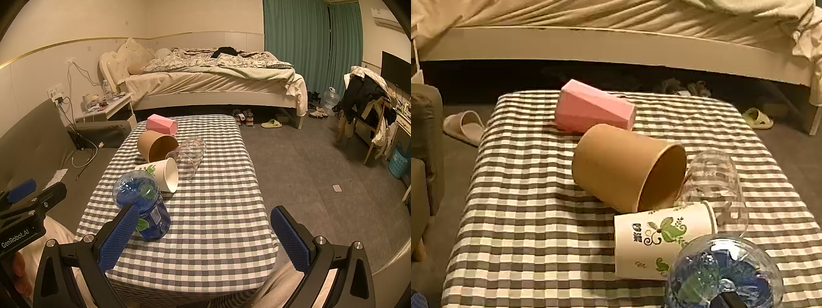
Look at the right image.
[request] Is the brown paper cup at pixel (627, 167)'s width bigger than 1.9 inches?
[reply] Yes
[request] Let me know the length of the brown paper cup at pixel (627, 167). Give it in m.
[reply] 0.115 meters
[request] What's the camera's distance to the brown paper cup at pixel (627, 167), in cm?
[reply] 34.4 centimeters
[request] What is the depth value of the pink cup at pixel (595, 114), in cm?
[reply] 48.2 centimeters
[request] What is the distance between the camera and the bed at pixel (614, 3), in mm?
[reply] 1348 millimeters
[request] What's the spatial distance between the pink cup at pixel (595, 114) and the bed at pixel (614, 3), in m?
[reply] 1.067 meters
